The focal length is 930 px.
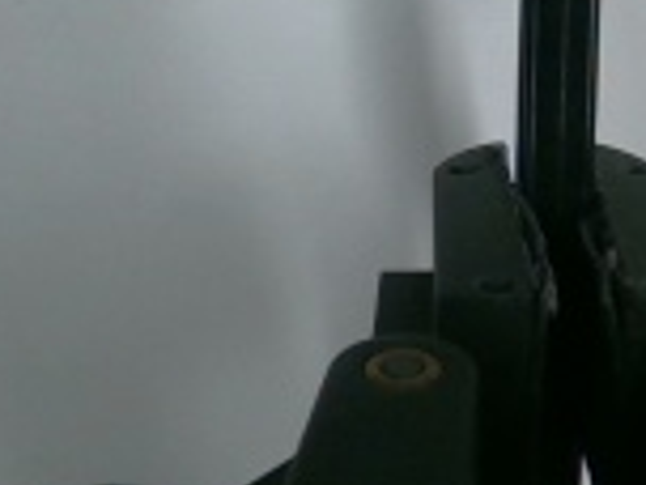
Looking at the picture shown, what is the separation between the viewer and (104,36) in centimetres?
20.6

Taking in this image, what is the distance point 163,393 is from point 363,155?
7.2cm

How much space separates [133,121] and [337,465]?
0.158 meters

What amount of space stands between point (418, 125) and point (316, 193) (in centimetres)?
2.8

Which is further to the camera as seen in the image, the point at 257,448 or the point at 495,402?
the point at 257,448

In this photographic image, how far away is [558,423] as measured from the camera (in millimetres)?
91

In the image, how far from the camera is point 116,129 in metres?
0.211

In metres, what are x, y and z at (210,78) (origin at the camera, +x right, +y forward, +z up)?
(-0.024, 0.209, 0.037)

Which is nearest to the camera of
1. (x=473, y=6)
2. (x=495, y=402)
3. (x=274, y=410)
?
(x=495, y=402)

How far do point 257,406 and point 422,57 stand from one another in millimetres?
91

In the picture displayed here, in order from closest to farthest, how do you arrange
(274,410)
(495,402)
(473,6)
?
1. (495,402)
2. (473,6)
3. (274,410)

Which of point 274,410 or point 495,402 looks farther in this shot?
point 274,410

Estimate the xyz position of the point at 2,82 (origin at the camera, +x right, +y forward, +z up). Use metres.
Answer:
(-0.067, 0.207, 0.034)

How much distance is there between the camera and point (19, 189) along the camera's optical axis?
0.697 feet

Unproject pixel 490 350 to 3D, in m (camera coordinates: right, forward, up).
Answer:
(0.015, 0.079, -0.009)

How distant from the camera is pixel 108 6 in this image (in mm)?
204

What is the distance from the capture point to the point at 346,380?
0.072 meters

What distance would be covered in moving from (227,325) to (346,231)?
0.035 m

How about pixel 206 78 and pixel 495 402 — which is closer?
pixel 495 402

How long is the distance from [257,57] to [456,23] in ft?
0.150

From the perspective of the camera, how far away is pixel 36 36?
0.205 meters

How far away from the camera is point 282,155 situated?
21.4 cm

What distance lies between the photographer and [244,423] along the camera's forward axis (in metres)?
0.228
